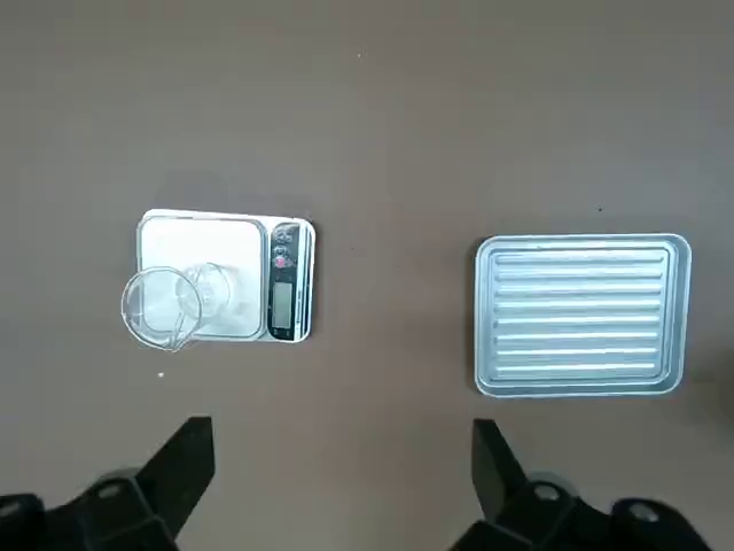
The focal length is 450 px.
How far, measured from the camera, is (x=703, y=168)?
0.522 meters

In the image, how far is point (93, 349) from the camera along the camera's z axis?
0.550m

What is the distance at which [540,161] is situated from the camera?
523 millimetres

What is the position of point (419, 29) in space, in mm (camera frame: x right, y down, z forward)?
(57, -288, 505)

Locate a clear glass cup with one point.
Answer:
(159, 309)

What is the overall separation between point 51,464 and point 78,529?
2.039ft

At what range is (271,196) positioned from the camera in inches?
20.81

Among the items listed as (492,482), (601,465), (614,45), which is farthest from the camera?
(601,465)

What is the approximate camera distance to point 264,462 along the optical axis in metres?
0.568

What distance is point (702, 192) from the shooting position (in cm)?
52.6

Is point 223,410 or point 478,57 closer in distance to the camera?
point 478,57

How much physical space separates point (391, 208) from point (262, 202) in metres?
0.154

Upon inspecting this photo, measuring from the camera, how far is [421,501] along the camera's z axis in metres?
0.574

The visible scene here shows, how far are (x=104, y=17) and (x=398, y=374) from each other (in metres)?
0.540

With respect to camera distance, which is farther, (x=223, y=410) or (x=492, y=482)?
(x=223, y=410)

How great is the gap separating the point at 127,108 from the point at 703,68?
668 mm

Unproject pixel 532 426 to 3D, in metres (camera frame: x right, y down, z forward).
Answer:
(0.208, 0.184, 0.563)

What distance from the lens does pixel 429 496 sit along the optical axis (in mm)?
574
